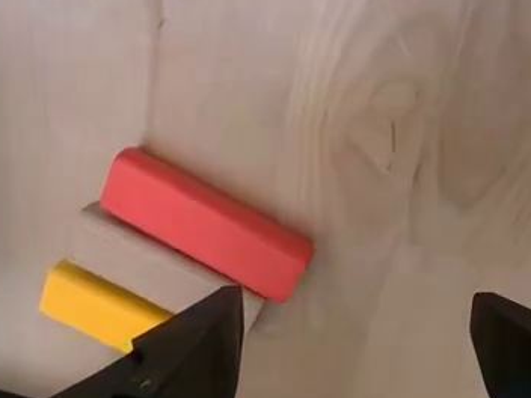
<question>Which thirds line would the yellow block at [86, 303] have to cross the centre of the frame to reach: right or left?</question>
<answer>Right</answer>
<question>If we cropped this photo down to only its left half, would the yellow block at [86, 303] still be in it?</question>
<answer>Yes</answer>
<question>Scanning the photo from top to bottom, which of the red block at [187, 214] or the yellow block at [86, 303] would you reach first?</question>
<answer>The red block</answer>
